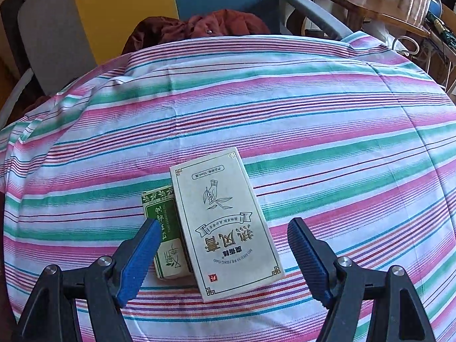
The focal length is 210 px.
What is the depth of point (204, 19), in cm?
37.2
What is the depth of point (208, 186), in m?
0.14
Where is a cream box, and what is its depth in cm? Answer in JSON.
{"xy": [225, 224], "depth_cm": 12.2}
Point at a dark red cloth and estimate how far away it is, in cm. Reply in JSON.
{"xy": [195, 27], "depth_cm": 34.0}
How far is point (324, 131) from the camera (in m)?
0.21
